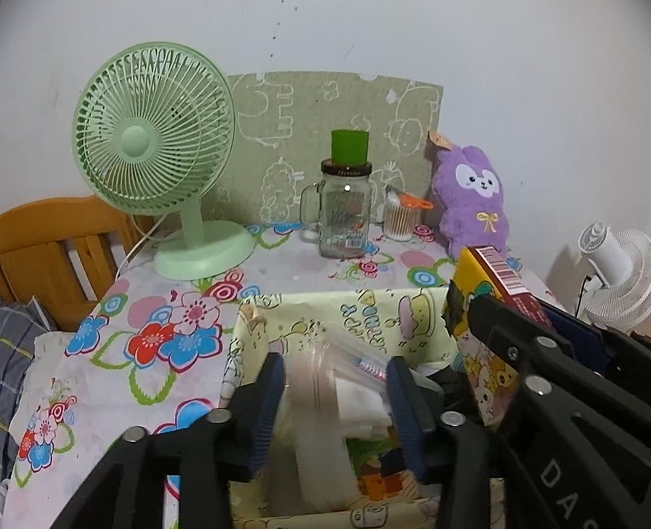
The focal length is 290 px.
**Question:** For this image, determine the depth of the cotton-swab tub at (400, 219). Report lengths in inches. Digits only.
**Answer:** 18.7

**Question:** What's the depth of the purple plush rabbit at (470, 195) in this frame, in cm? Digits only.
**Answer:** 42.7

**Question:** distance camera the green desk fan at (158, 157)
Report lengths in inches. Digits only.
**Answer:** 10.3

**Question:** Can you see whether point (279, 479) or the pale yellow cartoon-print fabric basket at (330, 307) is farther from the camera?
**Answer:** pale yellow cartoon-print fabric basket at (330, 307)

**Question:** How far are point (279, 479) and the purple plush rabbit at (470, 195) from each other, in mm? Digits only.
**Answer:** 458

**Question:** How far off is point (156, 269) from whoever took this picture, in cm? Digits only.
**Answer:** 40.6

